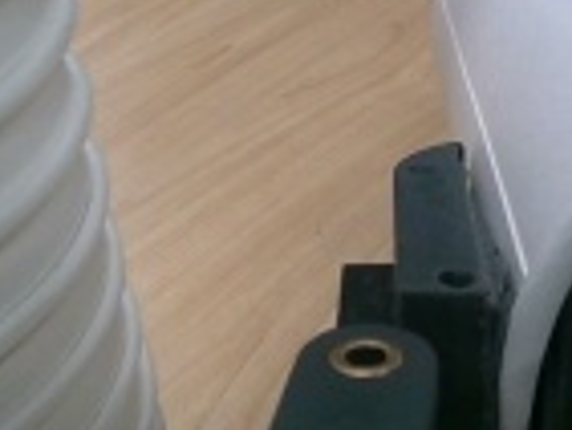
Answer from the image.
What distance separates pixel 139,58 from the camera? 18.3 in or so.
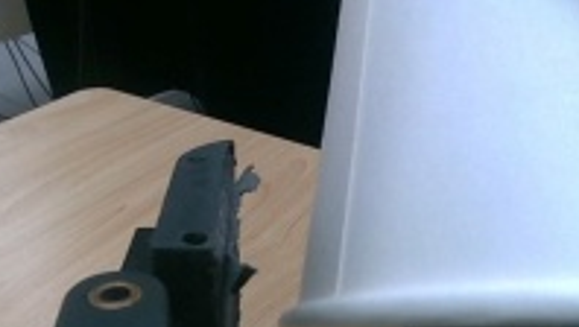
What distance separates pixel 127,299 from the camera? 2.8 in or so.
